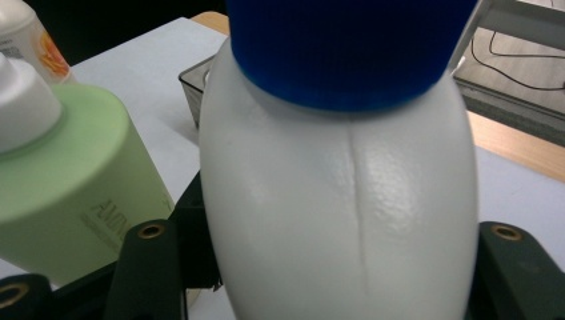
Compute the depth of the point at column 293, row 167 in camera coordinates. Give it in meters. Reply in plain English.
It's 0.07 meters away.

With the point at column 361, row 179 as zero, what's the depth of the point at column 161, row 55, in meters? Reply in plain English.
It's 0.43 meters farther away.

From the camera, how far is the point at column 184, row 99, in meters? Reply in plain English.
The camera is 0.42 meters from the point at column 184, row 99.

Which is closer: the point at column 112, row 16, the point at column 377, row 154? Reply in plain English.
The point at column 377, row 154 is closest.

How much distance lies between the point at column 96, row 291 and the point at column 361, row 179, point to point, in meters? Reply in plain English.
Around 0.07 meters, point to point.

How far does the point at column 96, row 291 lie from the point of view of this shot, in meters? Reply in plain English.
It's about 0.07 meters away.

